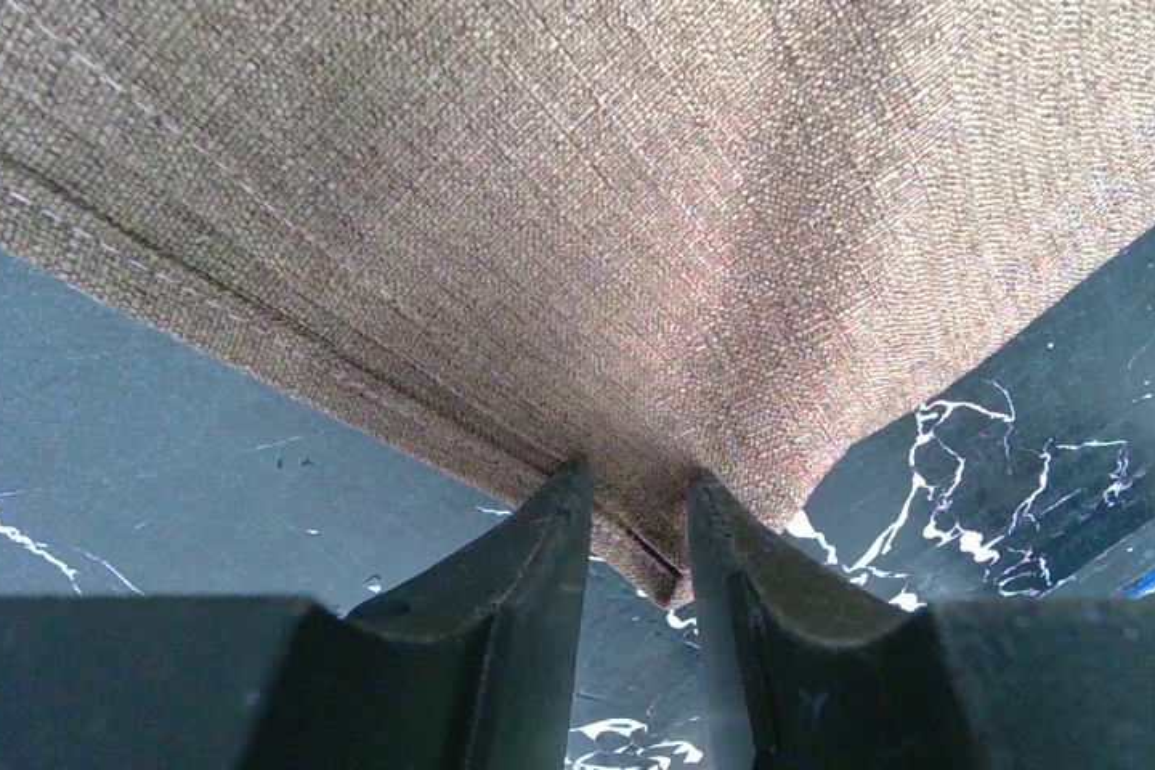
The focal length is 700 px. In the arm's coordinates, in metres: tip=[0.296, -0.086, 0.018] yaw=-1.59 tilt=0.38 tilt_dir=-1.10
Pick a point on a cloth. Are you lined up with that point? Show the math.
Cloth: at (626, 233)
Where the gripper would land: (633, 472)
Offset right in the image: about 0.000 m
Offset up in the image: about 0.055 m
Image right, in the arm's axes = (cos(yaw), sin(yaw)) = (cos(-1.59), sin(-1.59)) = (-0.019, -1.000)
Image up, in the arm's axes = (-sin(yaw), cos(yaw)) = (1.000, -0.019)
Move = offset right * image right + offset up * image up = 0.000 * (-0.019, -1.000) + 0.055 * (1.000, -0.019) = (0.055, -0.001) m
New position = tip + move = (0.296, -0.086) + (0.055, -0.001) = (0.351, -0.087) m
Distance to move = sqrt(0.055^2 + (-0.001)^2) = 0.055 m
Lined up (within 0.02 m)? 0.055 >= 0.02, so no
